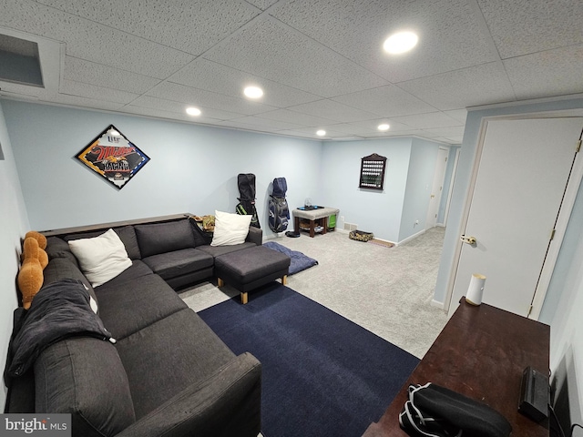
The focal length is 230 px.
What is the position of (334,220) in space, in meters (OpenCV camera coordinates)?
(1.08, 0.06, 5.81)

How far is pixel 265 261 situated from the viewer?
2.90m

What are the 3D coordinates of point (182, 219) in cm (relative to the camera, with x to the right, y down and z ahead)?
(-161, 2, 346)

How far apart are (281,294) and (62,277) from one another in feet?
6.70

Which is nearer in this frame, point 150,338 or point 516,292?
point 150,338

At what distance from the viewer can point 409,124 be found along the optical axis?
319cm

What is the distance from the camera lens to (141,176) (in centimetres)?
330

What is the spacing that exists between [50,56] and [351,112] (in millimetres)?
2415

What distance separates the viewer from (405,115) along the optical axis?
2637 mm

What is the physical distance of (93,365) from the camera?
38.7 inches

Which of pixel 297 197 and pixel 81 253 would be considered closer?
pixel 81 253

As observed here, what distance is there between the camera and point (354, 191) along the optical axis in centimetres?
548

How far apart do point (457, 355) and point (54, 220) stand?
4.01 metres

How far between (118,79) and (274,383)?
2556mm

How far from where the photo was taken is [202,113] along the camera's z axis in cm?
290

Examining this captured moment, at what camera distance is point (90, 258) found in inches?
90.1

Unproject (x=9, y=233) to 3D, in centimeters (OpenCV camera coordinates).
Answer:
(-191, 10, 159)

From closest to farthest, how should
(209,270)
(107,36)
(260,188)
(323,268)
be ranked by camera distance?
(107,36) < (209,270) < (323,268) < (260,188)

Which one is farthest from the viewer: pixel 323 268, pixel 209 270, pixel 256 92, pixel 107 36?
pixel 323 268

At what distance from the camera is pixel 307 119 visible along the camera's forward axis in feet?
10.2

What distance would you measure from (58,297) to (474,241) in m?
3.34

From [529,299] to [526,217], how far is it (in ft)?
2.50
